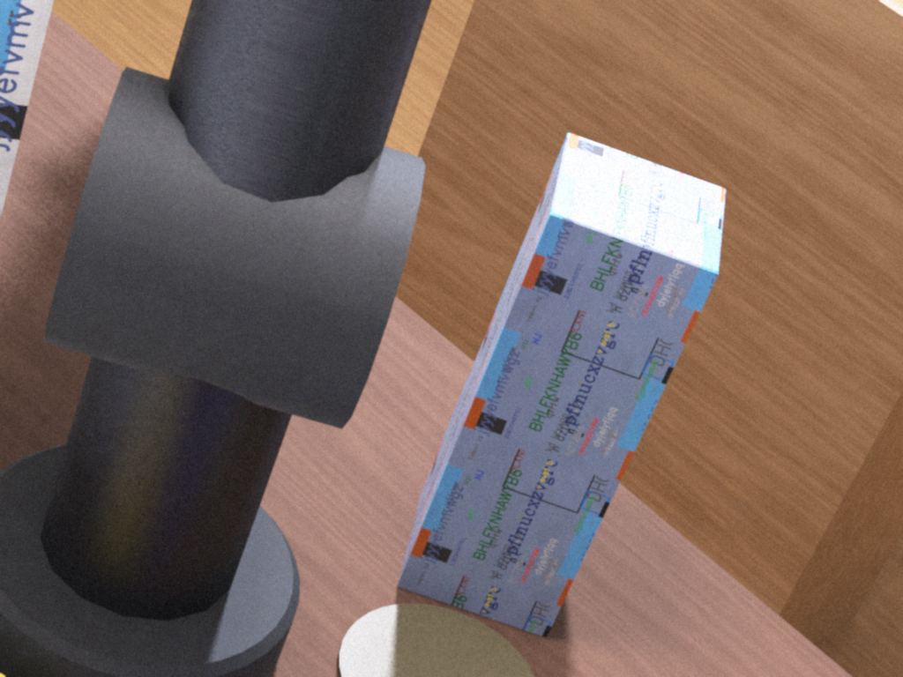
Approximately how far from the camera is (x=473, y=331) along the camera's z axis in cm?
237.6

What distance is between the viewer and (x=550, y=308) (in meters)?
0.930

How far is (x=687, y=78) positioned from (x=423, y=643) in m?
1.202

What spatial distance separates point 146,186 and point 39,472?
0.203 m

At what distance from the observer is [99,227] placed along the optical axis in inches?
31.29

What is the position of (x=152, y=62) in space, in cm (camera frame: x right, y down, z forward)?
(-37.3, -34.5, 289.3)

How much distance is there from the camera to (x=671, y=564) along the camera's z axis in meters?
1.095

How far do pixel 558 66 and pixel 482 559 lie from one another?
1.257 metres

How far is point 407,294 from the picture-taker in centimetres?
242.4

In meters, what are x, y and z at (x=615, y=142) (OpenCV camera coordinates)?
(0.155, -0.185, 2.189)

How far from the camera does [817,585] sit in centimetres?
225.8

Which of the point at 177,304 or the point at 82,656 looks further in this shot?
the point at 82,656

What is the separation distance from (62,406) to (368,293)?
0.938 ft

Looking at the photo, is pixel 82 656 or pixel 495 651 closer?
pixel 82 656

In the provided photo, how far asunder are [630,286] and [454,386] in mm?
248

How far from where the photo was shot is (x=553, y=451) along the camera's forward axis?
0.969 m

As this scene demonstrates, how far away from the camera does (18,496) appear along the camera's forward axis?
0.941 meters

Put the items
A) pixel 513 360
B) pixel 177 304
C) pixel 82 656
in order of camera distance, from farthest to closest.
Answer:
pixel 513 360 → pixel 82 656 → pixel 177 304

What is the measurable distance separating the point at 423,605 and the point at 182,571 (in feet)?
0.495

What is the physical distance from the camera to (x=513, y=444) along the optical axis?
3.183 ft

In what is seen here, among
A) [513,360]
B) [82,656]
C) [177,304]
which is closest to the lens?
[177,304]

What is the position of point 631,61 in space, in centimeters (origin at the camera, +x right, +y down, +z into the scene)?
(16.7, -25.7, 215.1)

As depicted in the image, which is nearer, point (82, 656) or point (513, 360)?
point (82, 656)
